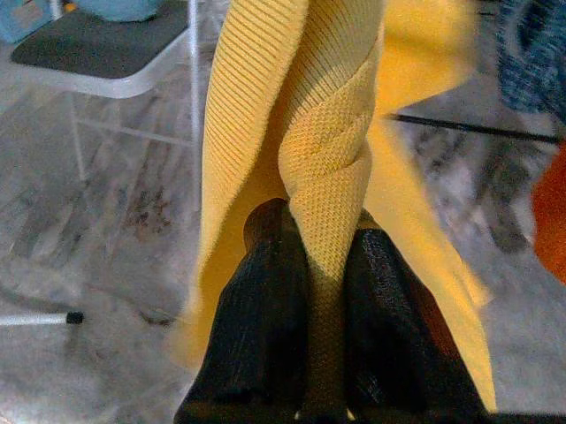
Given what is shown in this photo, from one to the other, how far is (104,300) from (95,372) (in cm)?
15.6

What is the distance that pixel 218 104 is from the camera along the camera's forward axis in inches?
3.34

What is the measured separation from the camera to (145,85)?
688 mm

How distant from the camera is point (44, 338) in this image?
2.616 ft

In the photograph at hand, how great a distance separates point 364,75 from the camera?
7.3 cm

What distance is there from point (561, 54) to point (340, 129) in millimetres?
513

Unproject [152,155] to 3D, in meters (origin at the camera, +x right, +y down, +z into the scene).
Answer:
(-0.385, -0.155, 1.055)

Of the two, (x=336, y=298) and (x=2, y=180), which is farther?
(x=2, y=180)

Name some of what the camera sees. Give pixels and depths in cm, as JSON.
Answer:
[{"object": "yellow garment", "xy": [301, 116], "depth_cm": 7.3}]

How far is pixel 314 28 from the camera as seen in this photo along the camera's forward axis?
69 mm

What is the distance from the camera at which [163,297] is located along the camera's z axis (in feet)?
2.694

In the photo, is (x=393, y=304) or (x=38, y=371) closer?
(x=393, y=304)

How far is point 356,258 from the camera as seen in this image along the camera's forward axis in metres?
0.067

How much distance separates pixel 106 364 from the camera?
2.465 feet

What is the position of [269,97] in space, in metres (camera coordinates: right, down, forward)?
(-0.003, -0.023, 0.073)

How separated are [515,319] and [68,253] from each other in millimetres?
1035

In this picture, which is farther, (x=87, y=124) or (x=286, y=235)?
(x=87, y=124)

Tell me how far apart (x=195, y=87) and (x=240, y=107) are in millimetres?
783
